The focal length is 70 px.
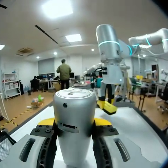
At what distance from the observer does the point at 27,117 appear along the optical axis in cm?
139.7

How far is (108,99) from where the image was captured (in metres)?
0.35

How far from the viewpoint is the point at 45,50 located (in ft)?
11.38

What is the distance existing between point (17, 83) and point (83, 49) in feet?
15.05

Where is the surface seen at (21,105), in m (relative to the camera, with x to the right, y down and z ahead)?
(-2.355, 0.823, 1.967)

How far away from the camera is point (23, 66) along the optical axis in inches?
149.62

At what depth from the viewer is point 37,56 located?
159.13 inches

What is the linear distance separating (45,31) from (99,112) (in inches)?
112.03

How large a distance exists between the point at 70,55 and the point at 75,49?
1.03 m

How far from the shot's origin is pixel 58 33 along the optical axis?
2174mm

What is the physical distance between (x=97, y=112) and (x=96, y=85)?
3.383ft

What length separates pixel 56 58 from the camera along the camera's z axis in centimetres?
501.8

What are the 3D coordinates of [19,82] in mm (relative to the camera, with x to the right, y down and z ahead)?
(-4058, -146, 3384)

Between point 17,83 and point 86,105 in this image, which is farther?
point 17,83

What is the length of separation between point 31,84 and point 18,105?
2852mm

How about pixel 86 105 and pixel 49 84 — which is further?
pixel 49 84

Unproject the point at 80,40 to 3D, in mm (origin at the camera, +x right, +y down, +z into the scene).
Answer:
(-107, -2029, 3058)

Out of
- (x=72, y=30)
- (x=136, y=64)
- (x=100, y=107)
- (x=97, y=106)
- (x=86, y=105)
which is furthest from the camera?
(x=136, y=64)

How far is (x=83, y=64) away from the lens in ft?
16.36

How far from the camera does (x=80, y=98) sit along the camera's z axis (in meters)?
0.07

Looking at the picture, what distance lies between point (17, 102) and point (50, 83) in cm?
284.7

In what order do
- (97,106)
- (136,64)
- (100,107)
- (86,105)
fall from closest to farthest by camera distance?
(86,105) < (100,107) < (97,106) < (136,64)

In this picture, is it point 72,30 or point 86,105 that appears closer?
point 86,105
